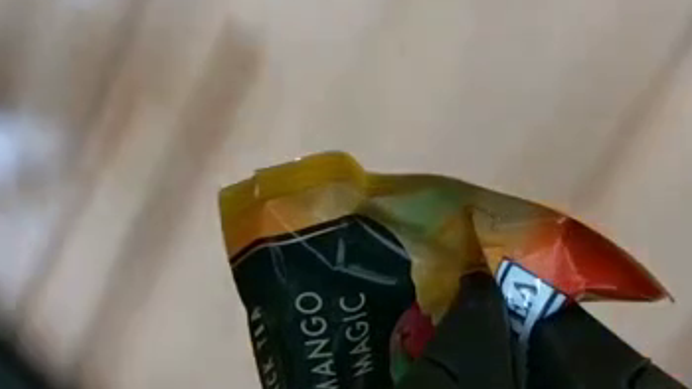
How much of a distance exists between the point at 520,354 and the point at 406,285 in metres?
0.031

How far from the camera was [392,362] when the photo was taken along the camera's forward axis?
0.376ft

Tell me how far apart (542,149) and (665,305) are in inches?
2.76

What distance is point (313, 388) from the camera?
0.118 meters

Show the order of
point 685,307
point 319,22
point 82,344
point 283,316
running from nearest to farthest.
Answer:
point 283,316, point 685,307, point 319,22, point 82,344

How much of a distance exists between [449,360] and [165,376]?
0.891 feet

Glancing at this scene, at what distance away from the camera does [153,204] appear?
31.4 cm

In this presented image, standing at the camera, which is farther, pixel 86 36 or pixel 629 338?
pixel 86 36

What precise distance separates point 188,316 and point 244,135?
0.293 ft

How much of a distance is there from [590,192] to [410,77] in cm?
8.2

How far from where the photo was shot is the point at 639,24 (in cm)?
20.5

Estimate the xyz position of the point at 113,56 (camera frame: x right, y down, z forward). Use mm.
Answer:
(-105, -64, 318)

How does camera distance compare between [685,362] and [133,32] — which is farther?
[133,32]

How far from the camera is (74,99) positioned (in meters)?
0.332

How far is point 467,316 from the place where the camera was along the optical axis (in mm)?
86

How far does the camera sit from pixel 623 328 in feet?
0.705

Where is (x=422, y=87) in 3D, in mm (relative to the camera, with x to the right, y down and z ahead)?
(30, -41, 246)

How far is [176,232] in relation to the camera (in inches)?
12.17

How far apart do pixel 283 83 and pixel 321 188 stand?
0.166 m

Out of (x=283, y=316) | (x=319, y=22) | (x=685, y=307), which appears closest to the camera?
(x=283, y=316)

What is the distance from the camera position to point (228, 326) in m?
0.299

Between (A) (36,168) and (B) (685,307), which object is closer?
(B) (685,307)

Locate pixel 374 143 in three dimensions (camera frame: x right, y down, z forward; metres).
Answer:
(0.012, -0.020, 0.257)
